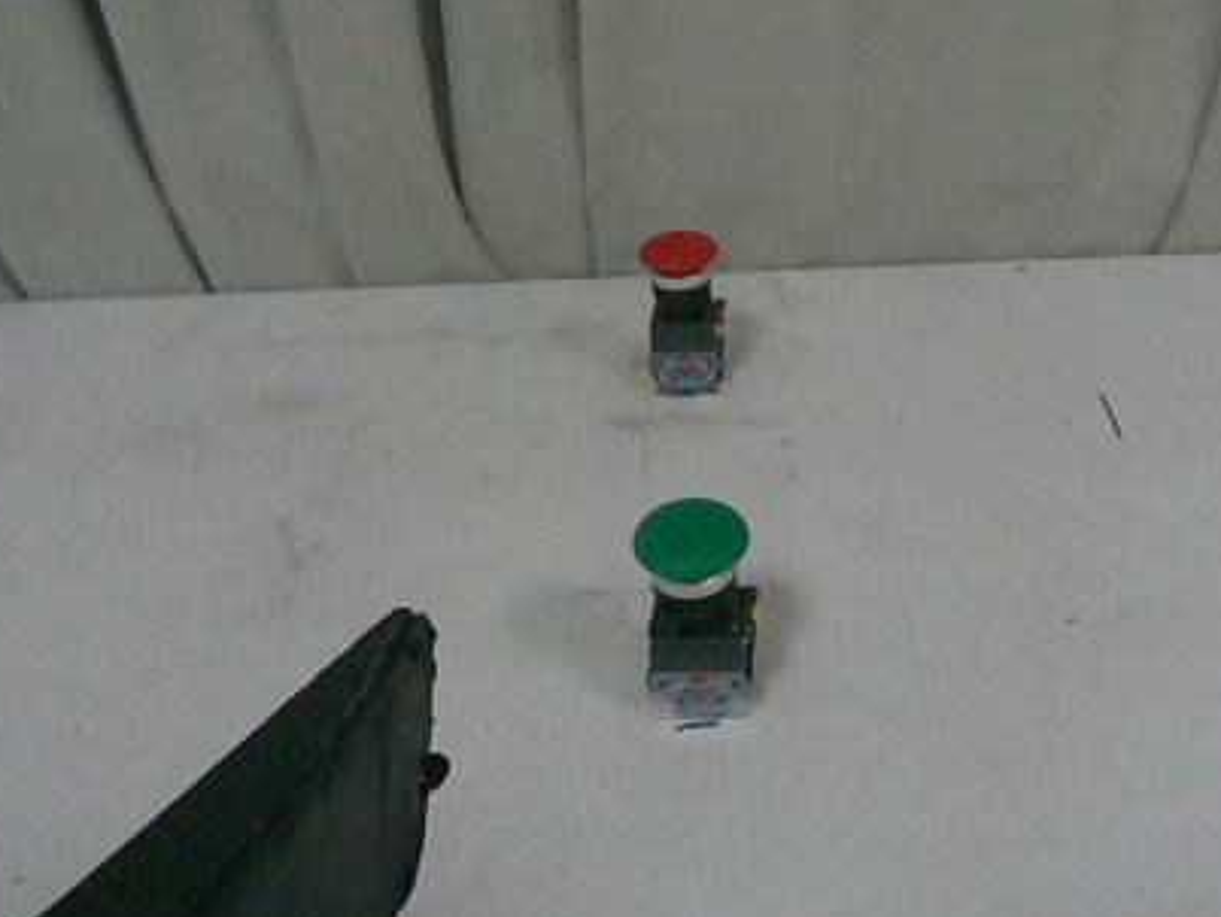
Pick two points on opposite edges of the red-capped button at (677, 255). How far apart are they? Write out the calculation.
Physical span ≈ 3.7 cm
Edges: (639, 255), (718, 255)
Apparent span = 718 - 639 = 79 px
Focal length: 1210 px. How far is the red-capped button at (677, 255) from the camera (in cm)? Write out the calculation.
Depth = focal length * physical span / apparent span = 1210 * 3.7 / 79 = 56.7 cm
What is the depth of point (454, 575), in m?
0.494
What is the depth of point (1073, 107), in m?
0.647
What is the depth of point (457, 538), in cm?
51.3
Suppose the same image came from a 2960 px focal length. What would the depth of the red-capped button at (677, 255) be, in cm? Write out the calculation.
Depth = focal length * physical span / apparent span = 2960 * 3.7 / 79 = 138.6 cm
